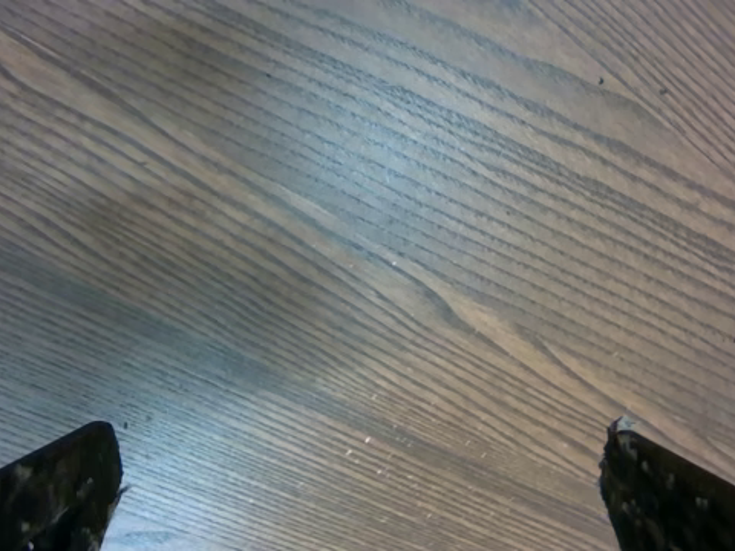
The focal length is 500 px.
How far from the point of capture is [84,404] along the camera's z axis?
0.207 metres

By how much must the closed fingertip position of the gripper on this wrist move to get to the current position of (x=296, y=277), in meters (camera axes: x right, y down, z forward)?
(-0.030, -0.033, 0.120)

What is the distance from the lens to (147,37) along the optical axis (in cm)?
18.2

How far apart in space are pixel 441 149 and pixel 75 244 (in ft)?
0.506

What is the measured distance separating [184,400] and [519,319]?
16.1 centimetres

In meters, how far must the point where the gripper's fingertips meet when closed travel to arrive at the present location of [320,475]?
0.159

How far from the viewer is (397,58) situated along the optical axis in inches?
8.04

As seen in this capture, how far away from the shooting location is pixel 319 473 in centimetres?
24.0

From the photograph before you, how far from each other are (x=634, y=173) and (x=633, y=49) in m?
0.057

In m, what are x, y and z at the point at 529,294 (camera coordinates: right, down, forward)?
(0.079, 0.009, 0.244)

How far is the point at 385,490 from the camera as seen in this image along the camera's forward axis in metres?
0.250

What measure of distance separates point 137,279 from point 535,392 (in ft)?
0.651

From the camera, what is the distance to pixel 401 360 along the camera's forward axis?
0.775 ft

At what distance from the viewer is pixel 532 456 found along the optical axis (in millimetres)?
267

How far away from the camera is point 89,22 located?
177 millimetres

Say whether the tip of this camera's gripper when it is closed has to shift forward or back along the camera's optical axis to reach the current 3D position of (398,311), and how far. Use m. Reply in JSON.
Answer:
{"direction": "forward", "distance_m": 0.135}

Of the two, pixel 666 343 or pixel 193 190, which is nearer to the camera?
pixel 193 190

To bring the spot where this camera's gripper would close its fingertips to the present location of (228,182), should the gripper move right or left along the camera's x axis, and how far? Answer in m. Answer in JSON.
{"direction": "left", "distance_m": 0.055}

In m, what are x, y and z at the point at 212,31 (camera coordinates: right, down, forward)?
(-0.059, -0.092, 0.187)

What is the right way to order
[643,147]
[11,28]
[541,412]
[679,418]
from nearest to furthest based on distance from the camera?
[11,28], [643,147], [541,412], [679,418]

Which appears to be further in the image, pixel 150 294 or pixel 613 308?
pixel 613 308

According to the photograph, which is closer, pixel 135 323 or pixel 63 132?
pixel 63 132

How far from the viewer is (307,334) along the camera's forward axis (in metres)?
0.222

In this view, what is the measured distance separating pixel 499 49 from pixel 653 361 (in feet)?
0.608

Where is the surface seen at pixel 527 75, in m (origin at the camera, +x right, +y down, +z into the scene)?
(0.071, -0.088, 0.219)

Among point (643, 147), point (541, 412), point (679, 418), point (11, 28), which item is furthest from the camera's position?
point (679, 418)

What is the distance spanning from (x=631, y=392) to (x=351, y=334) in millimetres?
164
